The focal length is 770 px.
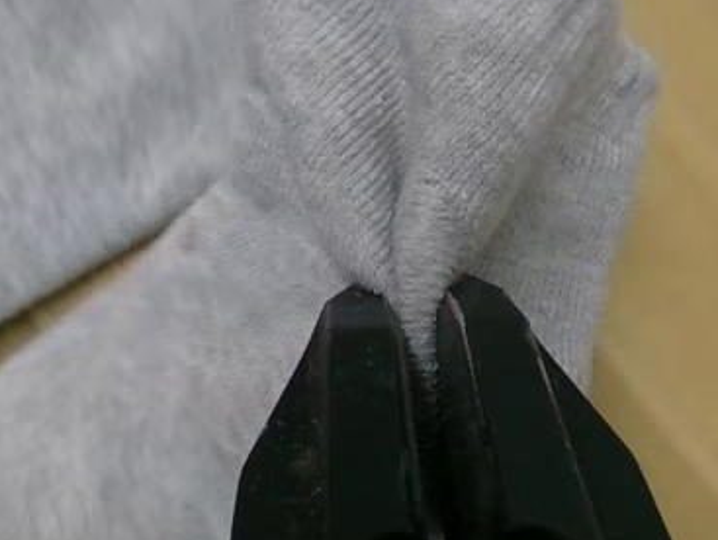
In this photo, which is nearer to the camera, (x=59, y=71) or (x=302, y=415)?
(x=302, y=415)

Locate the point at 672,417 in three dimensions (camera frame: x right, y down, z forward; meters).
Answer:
(0.078, 0.036, 0.194)

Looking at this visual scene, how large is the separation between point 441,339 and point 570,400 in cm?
1.7

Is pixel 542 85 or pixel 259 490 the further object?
pixel 542 85

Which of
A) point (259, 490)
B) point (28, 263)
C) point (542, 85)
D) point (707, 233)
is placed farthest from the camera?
point (707, 233)

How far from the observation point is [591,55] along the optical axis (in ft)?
0.326

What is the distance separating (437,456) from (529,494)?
0.71 inches

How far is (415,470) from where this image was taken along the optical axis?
6.6 centimetres

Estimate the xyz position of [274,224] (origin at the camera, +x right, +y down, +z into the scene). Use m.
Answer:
(-0.013, -0.007, 0.118)

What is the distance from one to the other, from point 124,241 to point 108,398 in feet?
0.147

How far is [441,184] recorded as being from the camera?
0.291 ft

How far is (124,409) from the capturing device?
0.362 ft

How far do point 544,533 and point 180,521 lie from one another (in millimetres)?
58

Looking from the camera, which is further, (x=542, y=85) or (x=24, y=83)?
(x=24, y=83)

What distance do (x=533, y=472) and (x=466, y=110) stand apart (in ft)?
0.142

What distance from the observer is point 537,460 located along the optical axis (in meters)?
0.066

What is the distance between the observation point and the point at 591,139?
0.367ft

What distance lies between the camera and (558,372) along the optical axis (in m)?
0.076

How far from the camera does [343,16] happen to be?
0.101 meters

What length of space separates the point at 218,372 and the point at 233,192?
3.2cm

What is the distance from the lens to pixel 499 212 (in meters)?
0.093

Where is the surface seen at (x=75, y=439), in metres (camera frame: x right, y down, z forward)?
(-0.040, 0.024, 0.109)

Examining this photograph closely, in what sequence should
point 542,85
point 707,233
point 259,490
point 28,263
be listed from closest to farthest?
point 259,490 → point 542,85 → point 28,263 → point 707,233
